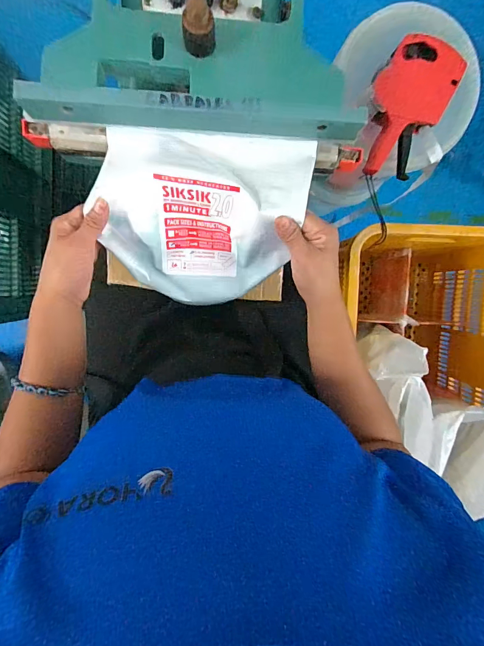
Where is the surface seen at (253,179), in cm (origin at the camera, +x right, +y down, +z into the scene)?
(1.3, -16.1, 38.0)

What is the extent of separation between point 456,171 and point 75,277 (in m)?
1.477

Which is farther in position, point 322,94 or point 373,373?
point 373,373

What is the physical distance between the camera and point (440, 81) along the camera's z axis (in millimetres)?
552

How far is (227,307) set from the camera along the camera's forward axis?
53.9cm

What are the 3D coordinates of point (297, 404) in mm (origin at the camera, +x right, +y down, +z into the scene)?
(55, 82, 342)

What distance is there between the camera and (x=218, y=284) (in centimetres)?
45.9

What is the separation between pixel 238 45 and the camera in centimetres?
36.2

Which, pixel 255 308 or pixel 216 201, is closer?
pixel 216 201

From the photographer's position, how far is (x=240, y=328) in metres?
0.527

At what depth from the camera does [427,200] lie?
56.44 inches

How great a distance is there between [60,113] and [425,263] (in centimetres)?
84.8

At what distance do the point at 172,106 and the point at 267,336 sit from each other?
316 millimetres

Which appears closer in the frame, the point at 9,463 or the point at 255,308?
the point at 9,463

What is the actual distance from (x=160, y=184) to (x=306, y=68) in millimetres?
201

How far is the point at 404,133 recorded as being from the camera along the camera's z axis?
57.4 cm

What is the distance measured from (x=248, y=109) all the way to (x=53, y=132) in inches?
9.30

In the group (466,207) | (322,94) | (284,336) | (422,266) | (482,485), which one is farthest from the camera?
(466,207)

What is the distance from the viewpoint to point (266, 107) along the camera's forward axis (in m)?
0.396

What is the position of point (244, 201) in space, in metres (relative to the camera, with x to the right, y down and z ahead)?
(0.003, -0.129, 0.361)

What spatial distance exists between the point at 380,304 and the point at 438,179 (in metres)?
0.911

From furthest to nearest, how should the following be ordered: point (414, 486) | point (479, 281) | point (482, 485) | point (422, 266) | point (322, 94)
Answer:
1. point (422, 266)
2. point (479, 281)
3. point (482, 485)
4. point (322, 94)
5. point (414, 486)

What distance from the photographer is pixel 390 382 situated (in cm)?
61.0
